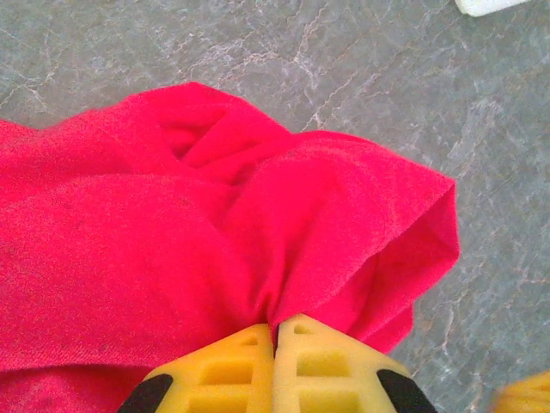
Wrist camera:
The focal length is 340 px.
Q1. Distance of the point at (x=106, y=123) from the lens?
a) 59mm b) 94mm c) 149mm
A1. c) 149mm

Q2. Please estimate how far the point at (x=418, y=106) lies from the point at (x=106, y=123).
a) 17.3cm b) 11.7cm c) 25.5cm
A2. c) 25.5cm

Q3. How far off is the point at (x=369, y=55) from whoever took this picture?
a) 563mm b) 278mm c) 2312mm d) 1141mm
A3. b) 278mm

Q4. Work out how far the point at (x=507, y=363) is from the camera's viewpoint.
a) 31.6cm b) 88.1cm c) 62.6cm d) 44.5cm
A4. a) 31.6cm

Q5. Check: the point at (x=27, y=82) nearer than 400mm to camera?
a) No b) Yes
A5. b) Yes

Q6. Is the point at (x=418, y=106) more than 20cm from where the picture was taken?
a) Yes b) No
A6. a) Yes

